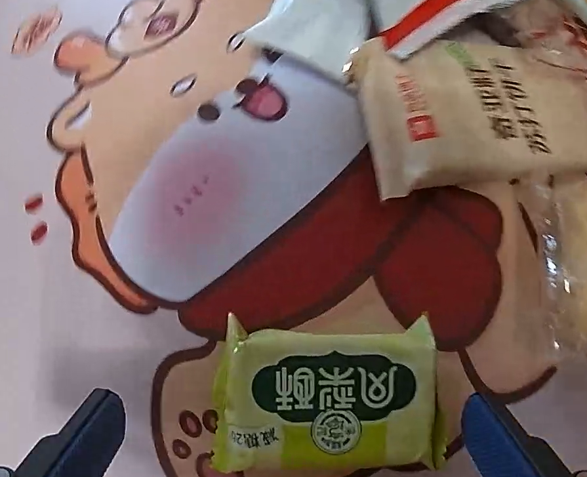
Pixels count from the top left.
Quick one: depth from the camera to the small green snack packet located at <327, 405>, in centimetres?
~10.2cm
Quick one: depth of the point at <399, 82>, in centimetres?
~13.0cm
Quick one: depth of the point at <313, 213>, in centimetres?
~13.7cm
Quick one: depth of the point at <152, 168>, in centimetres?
~14.4cm
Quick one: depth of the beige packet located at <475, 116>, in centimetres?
~12.8cm
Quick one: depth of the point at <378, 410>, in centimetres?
~10.1cm
